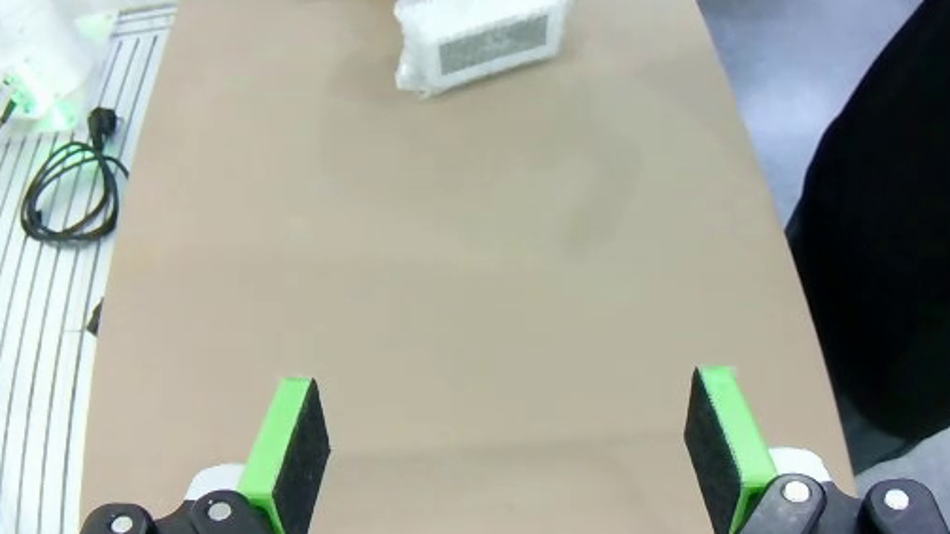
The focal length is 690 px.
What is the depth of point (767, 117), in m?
1.82
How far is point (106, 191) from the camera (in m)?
0.74
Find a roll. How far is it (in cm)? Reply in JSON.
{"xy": [480, 27], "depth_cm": 60.4}
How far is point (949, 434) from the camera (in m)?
1.30
